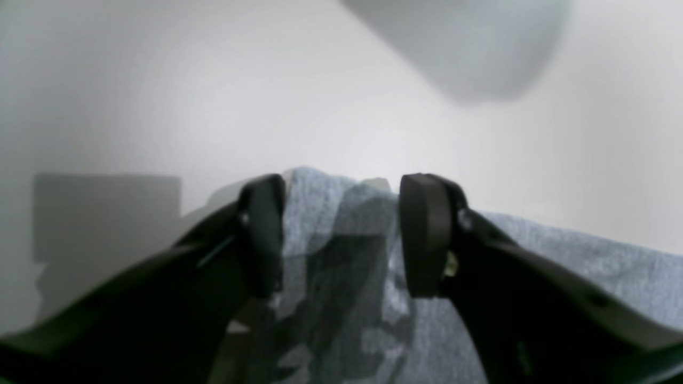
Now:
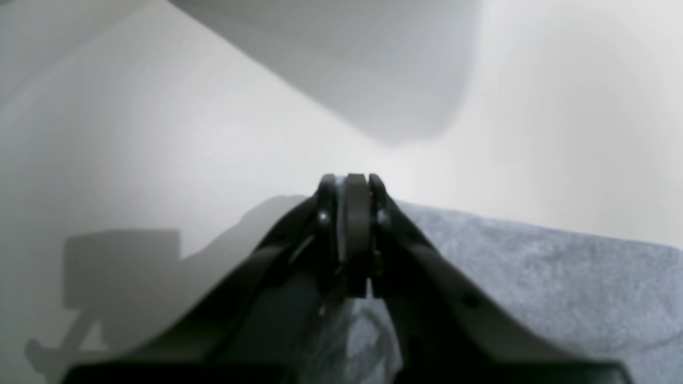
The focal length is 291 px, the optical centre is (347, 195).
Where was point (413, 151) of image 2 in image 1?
[481, 114]
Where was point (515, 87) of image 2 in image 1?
[606, 49]
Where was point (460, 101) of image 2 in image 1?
[542, 57]
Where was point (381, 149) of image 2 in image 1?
[443, 107]
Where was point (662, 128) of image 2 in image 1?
out of view
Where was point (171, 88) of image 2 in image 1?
out of view
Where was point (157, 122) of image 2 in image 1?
[161, 39]
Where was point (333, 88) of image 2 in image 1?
[392, 21]
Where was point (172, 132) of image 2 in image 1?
[180, 55]
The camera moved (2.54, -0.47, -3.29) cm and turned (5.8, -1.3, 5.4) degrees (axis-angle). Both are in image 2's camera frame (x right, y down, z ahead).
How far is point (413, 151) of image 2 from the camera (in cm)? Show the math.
Match in image 1: (481, 114)
Lens distortion: small
Corrected for the turn = (481, 114) rotated by (-5.8, 1.3, -5.4) degrees = (479, 132)
Shift in x = 479 - 413 = 66 px
Pixels from centre = 479 - 347 = 132 px
Depth = (focal length * move right - pixels from centre * move ahead) / shift = (291 * 2.54 - 132 * (-3.29)) / 66 = (739.14 - (-434.28)) / 66 = 1173.42 / 66 = 17.8 cm
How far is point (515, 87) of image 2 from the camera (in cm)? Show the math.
Match in image 1: (606, 49)
Lens distortion: small
Corrected for the turn = (606, 49) rotated by (-5.8, 1.3, -5.4) degrees = (592, 59)
Shift in x = 592 - 515 = 77 px
Pixels from centre = 592 - 347 = 245 px
Depth = (focal length * move right - pixels from centre * move ahead) / shift = (291 * 2.54 - 245 * (-3.29)) / 77 = (739.14 - (-806.05)) / 77 = 1545.19 / 77 = 20.1 cm
